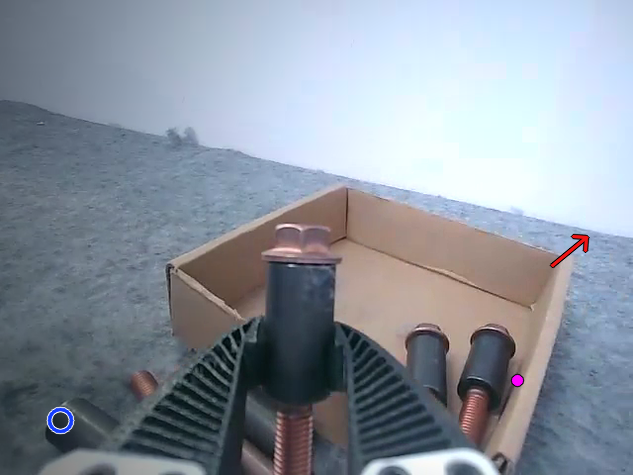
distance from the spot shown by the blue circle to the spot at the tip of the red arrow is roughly 38.0 centimeters
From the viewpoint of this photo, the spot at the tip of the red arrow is 37.0 centimeters away.
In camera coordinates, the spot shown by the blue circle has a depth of 16.3 centimeters.
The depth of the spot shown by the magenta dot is 18.9 centimeters.
